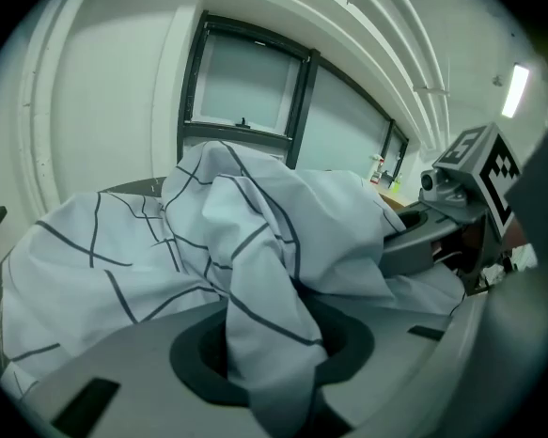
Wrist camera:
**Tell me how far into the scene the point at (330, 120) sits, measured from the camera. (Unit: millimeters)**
1205 millimeters

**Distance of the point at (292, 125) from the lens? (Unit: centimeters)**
105.5 centimeters

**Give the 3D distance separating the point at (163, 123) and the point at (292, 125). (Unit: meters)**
0.941 meters

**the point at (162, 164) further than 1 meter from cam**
no

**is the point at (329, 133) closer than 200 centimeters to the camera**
yes

